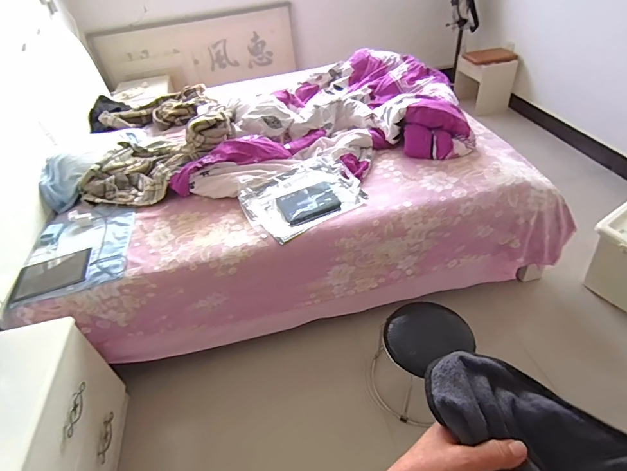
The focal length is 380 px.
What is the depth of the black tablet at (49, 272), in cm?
129.4
